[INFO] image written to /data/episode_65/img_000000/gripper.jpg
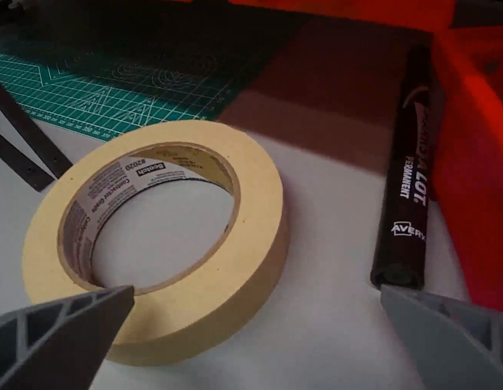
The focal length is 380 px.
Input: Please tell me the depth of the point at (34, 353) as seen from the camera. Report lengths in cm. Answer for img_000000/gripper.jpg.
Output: 6.8 centimetres
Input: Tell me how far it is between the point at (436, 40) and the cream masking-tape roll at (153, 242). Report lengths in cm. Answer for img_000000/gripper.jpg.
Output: 14.3 centimetres
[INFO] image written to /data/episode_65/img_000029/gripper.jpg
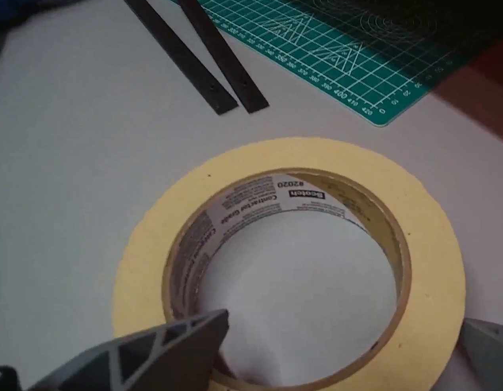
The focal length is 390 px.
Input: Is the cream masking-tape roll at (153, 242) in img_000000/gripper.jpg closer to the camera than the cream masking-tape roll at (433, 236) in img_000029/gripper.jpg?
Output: Nope
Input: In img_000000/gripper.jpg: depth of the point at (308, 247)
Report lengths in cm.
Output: 15.9 centimetres
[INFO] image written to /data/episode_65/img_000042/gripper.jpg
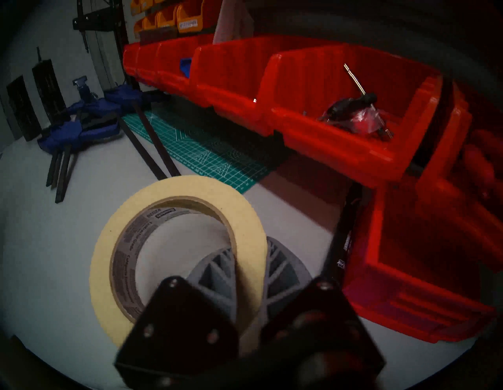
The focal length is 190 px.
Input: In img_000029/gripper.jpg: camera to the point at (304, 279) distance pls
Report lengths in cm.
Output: 14.6 centimetres
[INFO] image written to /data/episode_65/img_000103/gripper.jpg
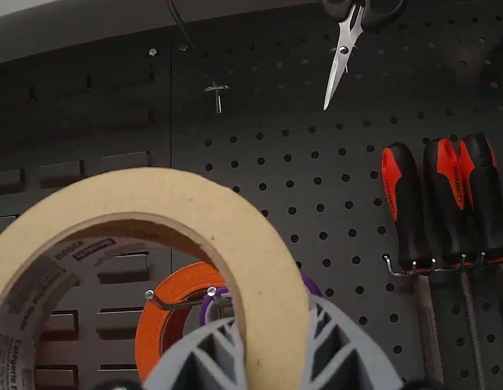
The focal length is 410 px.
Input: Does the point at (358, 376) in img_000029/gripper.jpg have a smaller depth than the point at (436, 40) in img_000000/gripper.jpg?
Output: Yep
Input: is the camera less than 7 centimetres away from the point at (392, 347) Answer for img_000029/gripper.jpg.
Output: Nope
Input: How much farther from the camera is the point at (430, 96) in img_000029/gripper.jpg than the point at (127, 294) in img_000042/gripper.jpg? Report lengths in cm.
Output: 8.8 centimetres
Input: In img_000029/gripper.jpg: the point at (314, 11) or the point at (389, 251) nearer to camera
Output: The point at (389, 251)
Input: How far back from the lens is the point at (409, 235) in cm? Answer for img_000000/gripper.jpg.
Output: 13.5 centimetres
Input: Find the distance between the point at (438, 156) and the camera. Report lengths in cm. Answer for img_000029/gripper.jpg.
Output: 16.8 centimetres
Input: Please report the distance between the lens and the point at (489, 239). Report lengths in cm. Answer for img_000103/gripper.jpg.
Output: 29.5 centimetres
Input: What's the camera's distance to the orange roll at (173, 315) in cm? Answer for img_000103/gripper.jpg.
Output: 27.2 centimetres
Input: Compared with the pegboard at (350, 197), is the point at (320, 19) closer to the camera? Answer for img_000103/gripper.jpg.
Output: Nope
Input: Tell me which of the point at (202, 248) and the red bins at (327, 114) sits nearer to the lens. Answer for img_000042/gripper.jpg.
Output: The red bins at (327, 114)
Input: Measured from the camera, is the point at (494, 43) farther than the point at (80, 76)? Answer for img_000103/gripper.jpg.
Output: Nope
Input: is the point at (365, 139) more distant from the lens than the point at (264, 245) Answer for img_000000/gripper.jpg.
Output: Yep
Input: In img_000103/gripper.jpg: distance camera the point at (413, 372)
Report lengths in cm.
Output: 30.7 centimetres
